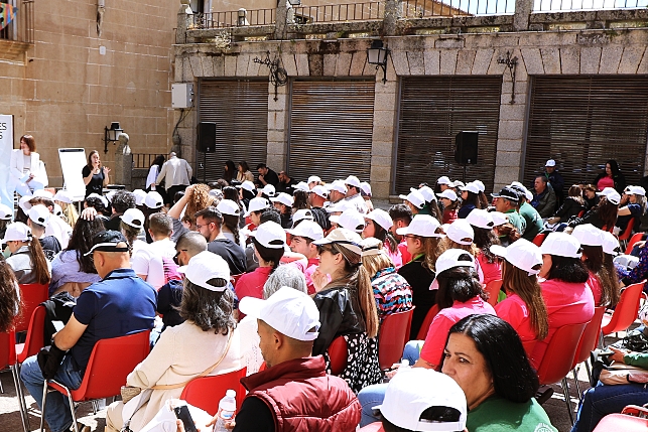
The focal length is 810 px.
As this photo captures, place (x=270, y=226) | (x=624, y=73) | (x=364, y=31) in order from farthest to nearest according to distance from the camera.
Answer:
(x=364, y=31)
(x=624, y=73)
(x=270, y=226)

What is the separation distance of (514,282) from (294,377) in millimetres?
2279

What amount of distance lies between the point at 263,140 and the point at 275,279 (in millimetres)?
15017

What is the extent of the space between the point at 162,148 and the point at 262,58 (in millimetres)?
3896

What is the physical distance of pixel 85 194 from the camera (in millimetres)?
15083

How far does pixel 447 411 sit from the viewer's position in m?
2.03

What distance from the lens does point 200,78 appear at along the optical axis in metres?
20.4

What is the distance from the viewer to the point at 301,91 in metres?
18.9

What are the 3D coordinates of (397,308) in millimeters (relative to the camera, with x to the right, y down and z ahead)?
(462, 590, 5158)

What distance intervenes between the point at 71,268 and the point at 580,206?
8875 millimetres

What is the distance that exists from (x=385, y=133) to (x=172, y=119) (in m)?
6.20

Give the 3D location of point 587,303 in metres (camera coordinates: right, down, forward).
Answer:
(1.60, 0.54, 5.11)

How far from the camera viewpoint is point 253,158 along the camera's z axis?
19.8 metres

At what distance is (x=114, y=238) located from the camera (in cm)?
475

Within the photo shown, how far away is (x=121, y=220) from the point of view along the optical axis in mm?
6947

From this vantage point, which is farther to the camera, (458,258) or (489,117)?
(489,117)

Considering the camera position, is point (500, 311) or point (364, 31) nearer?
point (500, 311)

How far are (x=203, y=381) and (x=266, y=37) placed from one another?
52.0 ft

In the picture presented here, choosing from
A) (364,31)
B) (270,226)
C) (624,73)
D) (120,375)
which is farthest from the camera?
(364,31)

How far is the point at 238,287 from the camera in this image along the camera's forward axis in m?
5.84

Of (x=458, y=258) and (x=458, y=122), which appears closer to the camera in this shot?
(x=458, y=258)

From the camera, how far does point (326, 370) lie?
301 centimetres

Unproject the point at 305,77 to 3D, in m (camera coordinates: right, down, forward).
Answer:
(-0.44, -3.15, 18.71)
